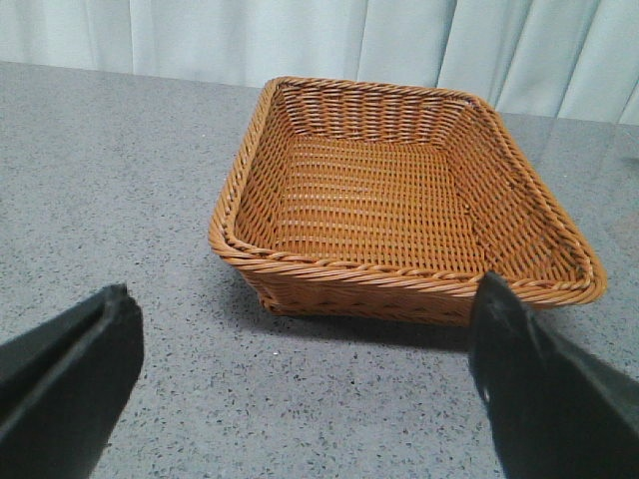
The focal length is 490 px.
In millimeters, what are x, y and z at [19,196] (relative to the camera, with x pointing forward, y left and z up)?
(417, 254, 18)

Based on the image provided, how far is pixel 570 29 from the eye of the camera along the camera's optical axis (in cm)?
66.6

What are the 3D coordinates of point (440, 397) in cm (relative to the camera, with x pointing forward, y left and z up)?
(28.7, -7.0, -10.5)

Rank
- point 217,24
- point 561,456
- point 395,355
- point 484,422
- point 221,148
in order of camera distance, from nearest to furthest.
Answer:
point 561,456
point 484,422
point 395,355
point 221,148
point 217,24

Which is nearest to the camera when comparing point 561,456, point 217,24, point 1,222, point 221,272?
point 561,456

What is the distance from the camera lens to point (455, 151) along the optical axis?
0.522 metres

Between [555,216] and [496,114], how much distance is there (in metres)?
0.185

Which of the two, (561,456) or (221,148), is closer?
(561,456)

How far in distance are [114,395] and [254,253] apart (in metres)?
0.184

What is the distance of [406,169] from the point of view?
50.4 centimetres

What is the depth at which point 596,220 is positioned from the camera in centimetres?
48.1

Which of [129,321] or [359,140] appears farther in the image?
[359,140]

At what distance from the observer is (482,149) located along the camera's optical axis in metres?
0.475

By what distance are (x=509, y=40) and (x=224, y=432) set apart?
620 millimetres

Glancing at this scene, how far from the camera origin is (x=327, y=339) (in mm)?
315

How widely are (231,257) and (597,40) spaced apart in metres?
0.637

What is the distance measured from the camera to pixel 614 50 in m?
0.673

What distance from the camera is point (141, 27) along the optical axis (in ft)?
2.166

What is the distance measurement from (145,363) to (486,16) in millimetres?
592

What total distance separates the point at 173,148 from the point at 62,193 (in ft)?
0.411

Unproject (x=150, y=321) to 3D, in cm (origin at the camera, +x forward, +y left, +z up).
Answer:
(31.4, 10.9, -6.7)

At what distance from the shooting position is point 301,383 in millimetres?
285

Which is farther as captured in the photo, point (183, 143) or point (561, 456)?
point (183, 143)
